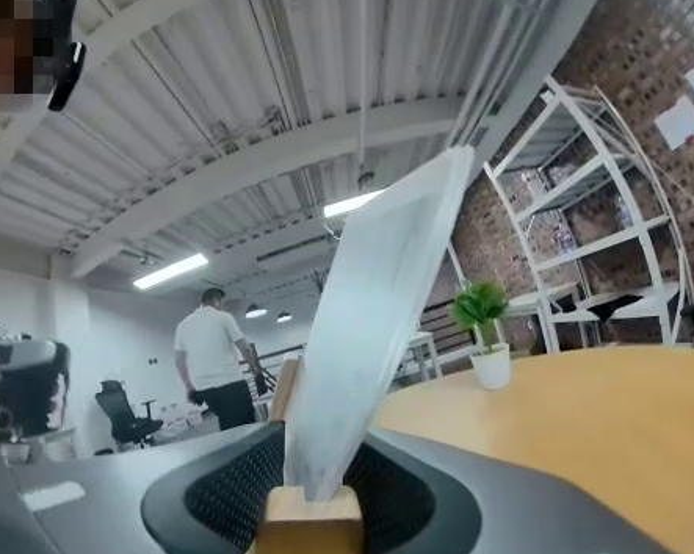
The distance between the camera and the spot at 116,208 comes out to 7 feet.
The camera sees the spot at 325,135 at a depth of 7 feet.
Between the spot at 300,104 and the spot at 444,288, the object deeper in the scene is the spot at 444,288.
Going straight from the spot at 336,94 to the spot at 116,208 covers 9 feet.
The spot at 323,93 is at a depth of 6 feet.
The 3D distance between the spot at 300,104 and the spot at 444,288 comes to 14 feet.
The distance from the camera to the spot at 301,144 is 7 feet.
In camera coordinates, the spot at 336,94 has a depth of 7 feet.
